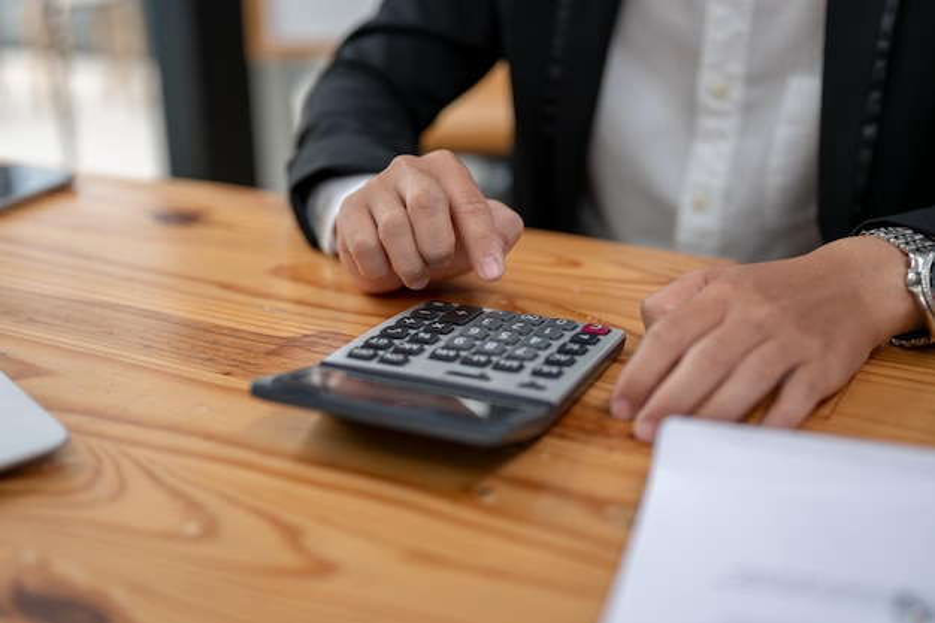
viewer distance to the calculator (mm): 690
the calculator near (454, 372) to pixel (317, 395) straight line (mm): 68
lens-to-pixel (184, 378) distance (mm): 736
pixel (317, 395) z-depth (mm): 659
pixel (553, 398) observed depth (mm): 670
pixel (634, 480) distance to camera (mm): 642
